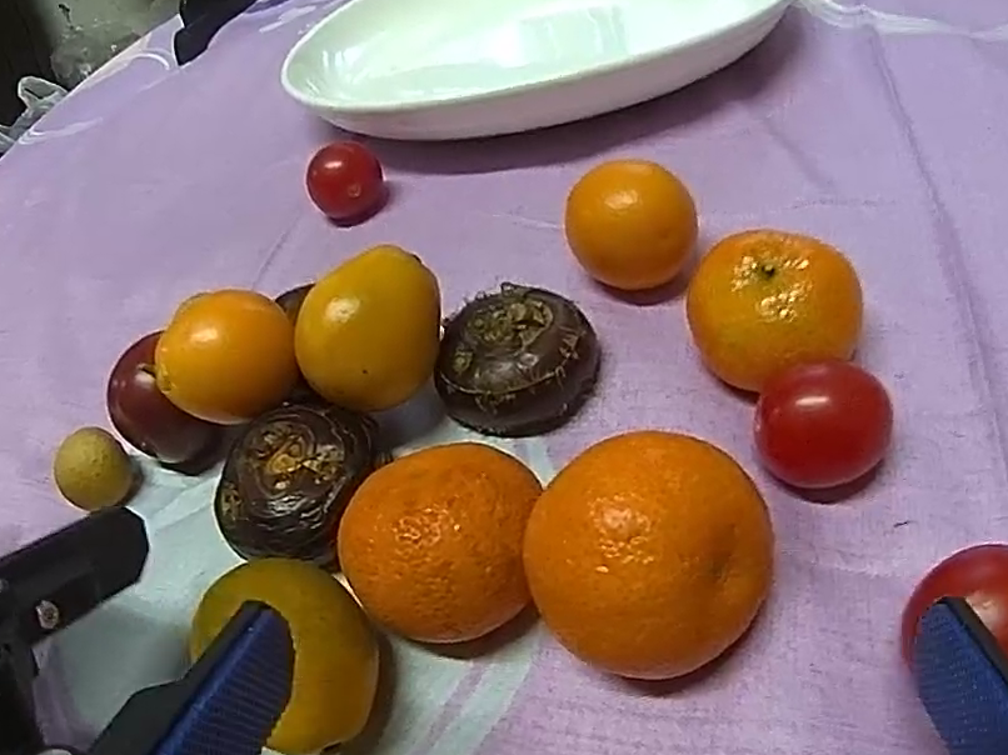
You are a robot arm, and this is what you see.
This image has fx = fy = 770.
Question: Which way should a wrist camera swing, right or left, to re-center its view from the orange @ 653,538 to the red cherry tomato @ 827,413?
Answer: right

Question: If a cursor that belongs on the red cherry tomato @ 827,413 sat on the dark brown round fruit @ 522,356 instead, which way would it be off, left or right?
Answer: left

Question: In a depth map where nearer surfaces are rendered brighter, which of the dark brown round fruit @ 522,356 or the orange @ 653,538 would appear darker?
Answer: the dark brown round fruit

